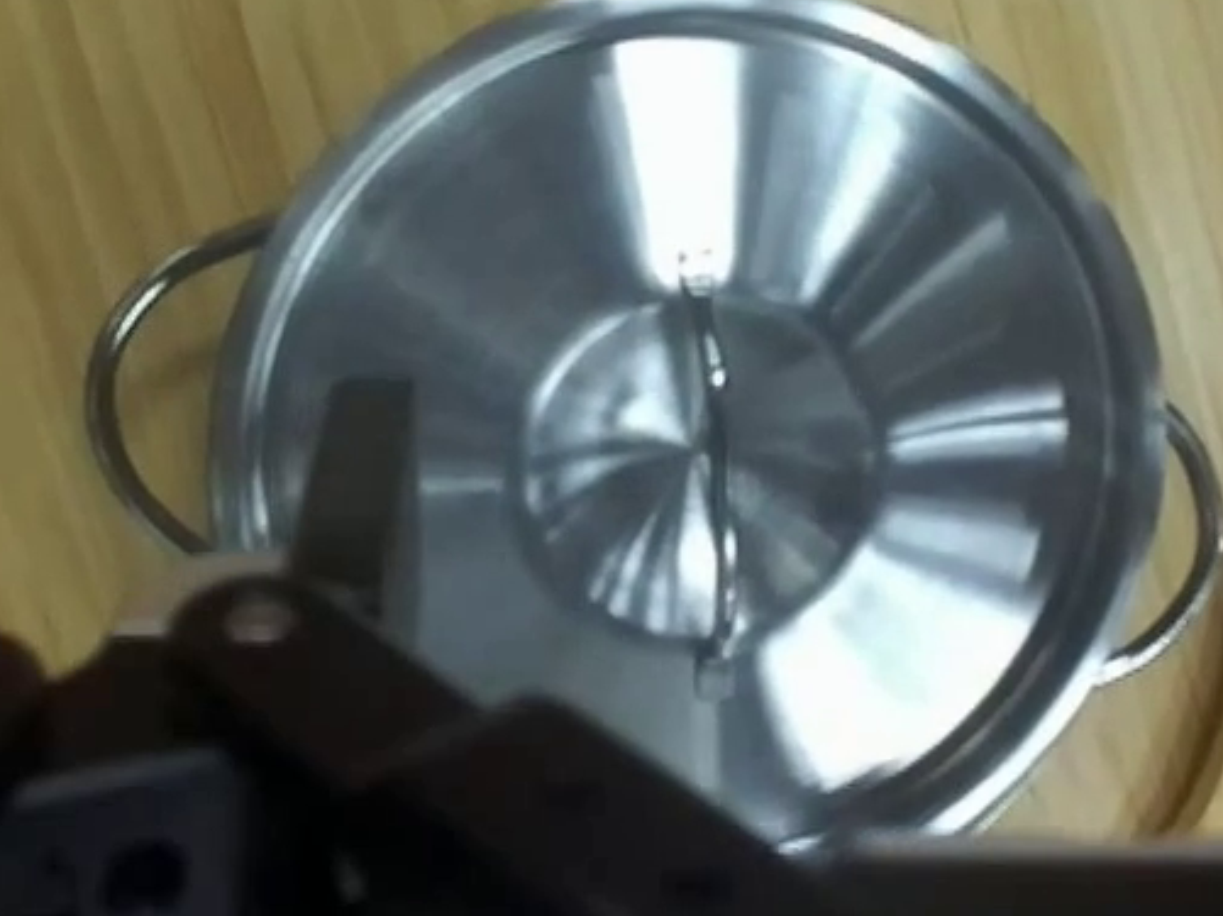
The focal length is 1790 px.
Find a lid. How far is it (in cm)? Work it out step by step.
Pixel: (718, 252)
Edges: (310, 178), (1134, 573)
Size in pixels = sqrt((1134 - 310)^2 + (573 - 178)^2) = 914 px
Physical size: about 11.1 cm
Distance from the camera = focal length * physical size / size in pixels = 1790 * 11.1 / 914 = 21.7 cm
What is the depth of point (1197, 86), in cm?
28.4
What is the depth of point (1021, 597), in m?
0.22
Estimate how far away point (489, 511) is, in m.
0.21
